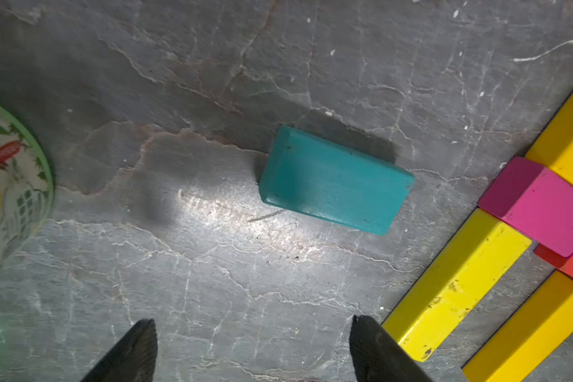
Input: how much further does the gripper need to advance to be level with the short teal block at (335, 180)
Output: About 4.1 cm.
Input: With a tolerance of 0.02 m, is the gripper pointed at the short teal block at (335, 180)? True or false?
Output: False.
